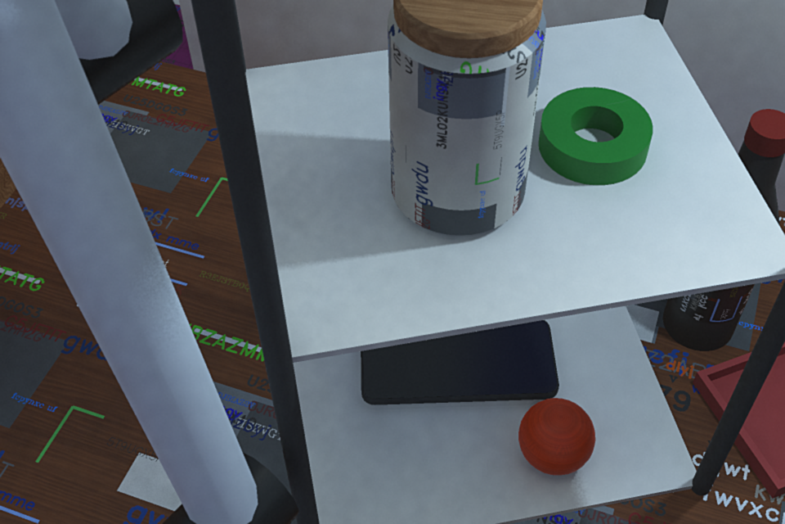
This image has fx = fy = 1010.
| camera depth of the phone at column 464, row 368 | 82.5 centimetres |
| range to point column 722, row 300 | 79.2 centimetres |
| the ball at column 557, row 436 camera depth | 73.2 centimetres |
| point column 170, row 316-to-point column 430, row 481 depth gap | 32.8 centimetres |
